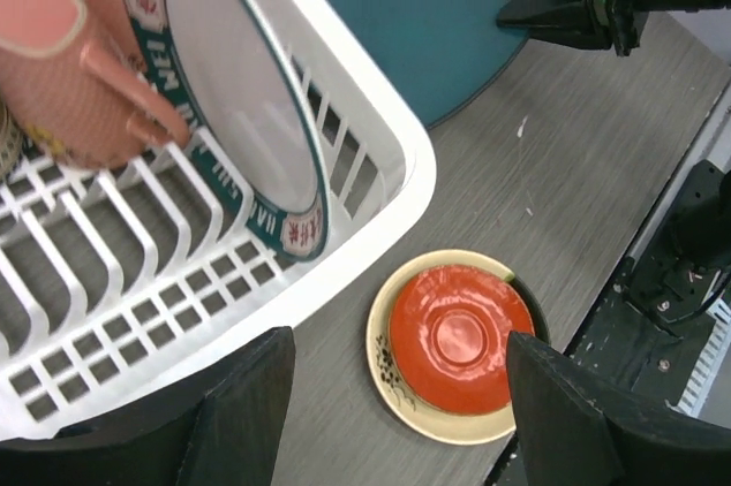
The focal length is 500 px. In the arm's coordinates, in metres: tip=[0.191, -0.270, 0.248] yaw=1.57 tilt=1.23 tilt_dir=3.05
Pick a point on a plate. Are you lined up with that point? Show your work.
Plate: pixel (221, 71)
Going straight down, the gripper lands at: (322, 407)
Error right in the picture ≈ -0.077 m
Error up in the picture ≈ 0.161 m
Picture right, in the arm's axes = (cos(yaw), sin(yaw)) = (cos(1.57), sin(1.57)) = (0.001, 1.000)
Picture up, in the arm's axes = (-sin(yaw), cos(yaw)) = (-1.000, 0.001)
Move = error right * picture right + error up * picture up = -0.077 * (0.001, 1.000) + 0.161 * (-1.000, 0.001) = (-0.161, -0.077) m
Goal = tip + move = (0.191, -0.270) + (-0.161, -0.077) = (0.030, -0.347) m
Length of the move = sqrt((-0.161)^2 + (-0.077)^2) = 0.178 m
Lined up (within 0.02 m)? 0.178 >= 0.02, so no
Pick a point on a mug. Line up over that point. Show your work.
Mug: pixel (78, 98)
Going straight down, the gripper lands at: (322, 407)
Error right in the picture ≈ -0.161 m
Error up in the picture ≈ 0.163 m
Picture right, in the arm's axes = (cos(yaw), sin(yaw)) = (cos(1.57), sin(1.57)) = (0.001, 1.000)
Picture up, in the arm's axes = (-sin(yaw), cos(yaw)) = (-1.000, 0.001)
Move = error right * picture right + error up * picture up = -0.161 * (0.001, 1.000) + 0.163 * (-1.000, 0.001) = (-0.163, -0.161) m
Goal = tip + move = (0.191, -0.270) + (-0.163, -0.161) = (0.028, -0.431) m
Length of the move = sqrt((-0.163)^2 + (-0.161)^2) = 0.229 m
Already lined up (within 0.02 m)? 0.229 >= 0.02, so no
